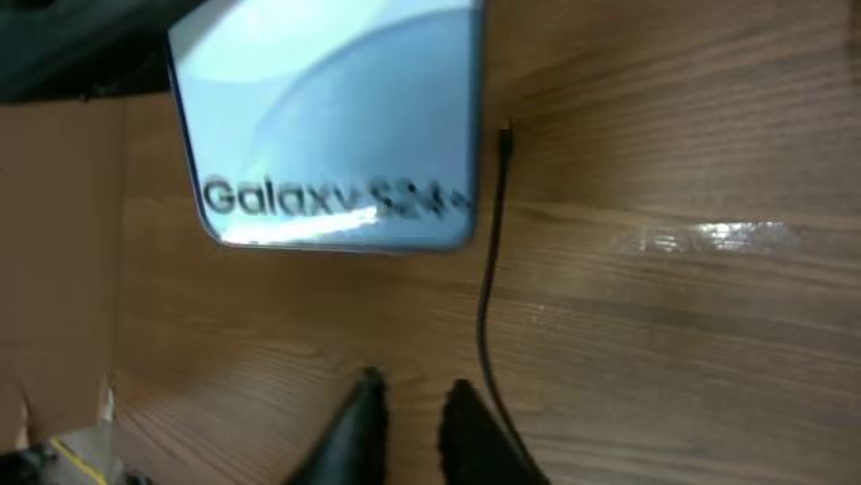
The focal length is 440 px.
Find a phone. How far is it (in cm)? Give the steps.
Position in the image: (327, 86)
Endpoints: (183, 125), (478, 125)
Span in pixels = 478 - 183 = 295 px
Real span ≈ 7.6 cm
Distance from the camera = focal length · real span / span in pixels = 440 · 7.6 / 295 = 11.3 cm
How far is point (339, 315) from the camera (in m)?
0.465
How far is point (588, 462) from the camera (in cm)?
33.1
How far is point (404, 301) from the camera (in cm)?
42.2
